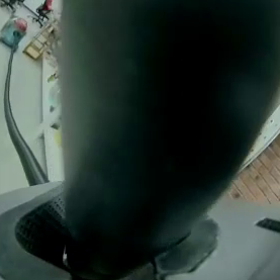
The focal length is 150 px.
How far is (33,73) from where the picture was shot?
5.676 ft

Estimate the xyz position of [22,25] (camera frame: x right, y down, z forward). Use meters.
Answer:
(-1.623, -1.590, 1.368)

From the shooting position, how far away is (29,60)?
1.830 meters

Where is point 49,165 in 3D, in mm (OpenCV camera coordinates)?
(-644, 209, 1003)

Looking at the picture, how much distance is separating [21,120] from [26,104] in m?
0.283

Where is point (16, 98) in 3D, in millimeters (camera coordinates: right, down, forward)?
(-1216, -370, 1174)

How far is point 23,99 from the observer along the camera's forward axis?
4.137ft

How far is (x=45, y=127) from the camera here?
3.790 feet

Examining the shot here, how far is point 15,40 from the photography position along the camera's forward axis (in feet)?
4.761

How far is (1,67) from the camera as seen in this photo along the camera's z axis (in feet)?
3.771

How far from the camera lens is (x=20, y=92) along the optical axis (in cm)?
127.6

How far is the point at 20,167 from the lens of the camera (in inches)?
34.73

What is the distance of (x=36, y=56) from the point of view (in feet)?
6.353

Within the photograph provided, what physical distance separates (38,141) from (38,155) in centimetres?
17.0
